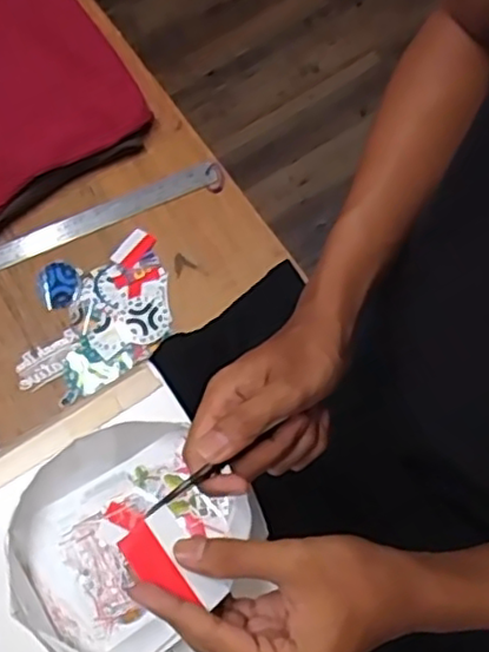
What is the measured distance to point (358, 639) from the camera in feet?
1.149

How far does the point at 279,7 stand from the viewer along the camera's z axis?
192.9 cm

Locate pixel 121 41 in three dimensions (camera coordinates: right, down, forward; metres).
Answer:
(-0.163, -0.377, 0.944)

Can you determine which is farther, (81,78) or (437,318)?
(81,78)

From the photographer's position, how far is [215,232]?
2.759 ft

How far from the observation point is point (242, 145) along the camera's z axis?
1771 millimetres

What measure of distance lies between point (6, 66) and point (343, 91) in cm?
112.3

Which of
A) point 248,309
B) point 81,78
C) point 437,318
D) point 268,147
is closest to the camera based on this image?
point 437,318

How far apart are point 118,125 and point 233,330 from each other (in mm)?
298

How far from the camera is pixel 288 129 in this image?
1795mm

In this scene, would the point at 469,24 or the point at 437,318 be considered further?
the point at 437,318

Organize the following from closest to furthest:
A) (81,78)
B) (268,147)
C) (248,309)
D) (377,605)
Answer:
(377,605)
(248,309)
(81,78)
(268,147)

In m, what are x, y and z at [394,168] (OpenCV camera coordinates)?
(0.099, -0.104, 0.467)

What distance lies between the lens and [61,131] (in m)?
0.850

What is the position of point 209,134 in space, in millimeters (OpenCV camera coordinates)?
(-90, -483, 1792)

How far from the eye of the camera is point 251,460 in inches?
16.64

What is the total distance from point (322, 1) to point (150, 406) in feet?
5.456

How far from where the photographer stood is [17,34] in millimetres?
922

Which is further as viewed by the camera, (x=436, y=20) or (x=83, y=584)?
(x=83, y=584)

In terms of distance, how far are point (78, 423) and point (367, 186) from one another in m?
0.311

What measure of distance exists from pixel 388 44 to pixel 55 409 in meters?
1.511

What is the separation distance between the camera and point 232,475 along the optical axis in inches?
16.27

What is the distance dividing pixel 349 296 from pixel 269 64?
1.573m
